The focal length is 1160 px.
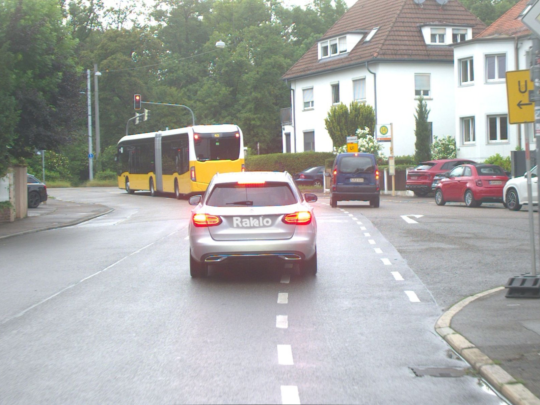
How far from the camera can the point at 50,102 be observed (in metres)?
35.9

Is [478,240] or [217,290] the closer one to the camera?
[217,290]

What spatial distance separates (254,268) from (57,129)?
23383mm

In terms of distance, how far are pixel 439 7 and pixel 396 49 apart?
16.9 ft

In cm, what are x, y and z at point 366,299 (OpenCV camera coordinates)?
(121, 121, 1453)

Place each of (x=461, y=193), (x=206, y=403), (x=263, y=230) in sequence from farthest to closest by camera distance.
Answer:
(x=461, y=193) → (x=263, y=230) → (x=206, y=403)

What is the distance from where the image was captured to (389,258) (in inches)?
756

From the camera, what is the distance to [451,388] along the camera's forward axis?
8.73m

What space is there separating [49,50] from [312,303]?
24707 millimetres

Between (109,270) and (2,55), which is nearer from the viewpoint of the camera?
(109,270)

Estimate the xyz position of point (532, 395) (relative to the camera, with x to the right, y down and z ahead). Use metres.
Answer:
(1.84, 1.34, 8.11)

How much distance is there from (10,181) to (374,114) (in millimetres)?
29905

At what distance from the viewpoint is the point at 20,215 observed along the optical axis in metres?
35.5

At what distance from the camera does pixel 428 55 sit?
225 ft

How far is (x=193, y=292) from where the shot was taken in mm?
14823

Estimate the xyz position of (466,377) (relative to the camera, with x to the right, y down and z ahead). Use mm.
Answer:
(1582, 1399, 9339)

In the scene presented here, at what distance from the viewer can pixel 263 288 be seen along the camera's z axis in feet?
50.2

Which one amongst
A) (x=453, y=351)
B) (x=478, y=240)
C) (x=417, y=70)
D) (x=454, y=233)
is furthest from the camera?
(x=417, y=70)

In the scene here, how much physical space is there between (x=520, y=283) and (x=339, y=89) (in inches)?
2303

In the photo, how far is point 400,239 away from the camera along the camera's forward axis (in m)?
23.4

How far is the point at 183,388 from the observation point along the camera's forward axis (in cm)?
856

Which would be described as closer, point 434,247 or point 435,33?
point 434,247

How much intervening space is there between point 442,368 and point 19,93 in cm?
2523
